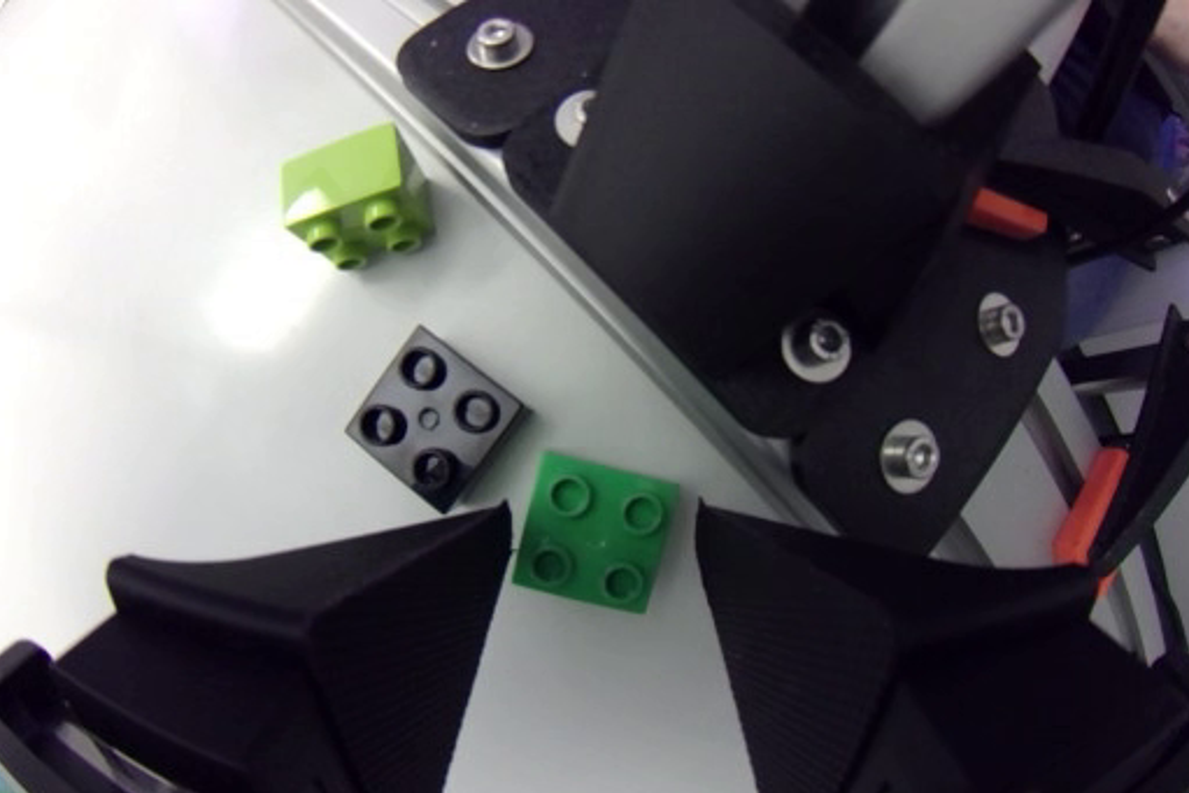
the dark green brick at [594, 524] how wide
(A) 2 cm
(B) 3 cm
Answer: (B)
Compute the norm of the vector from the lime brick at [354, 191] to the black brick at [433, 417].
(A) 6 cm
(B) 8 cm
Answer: (A)
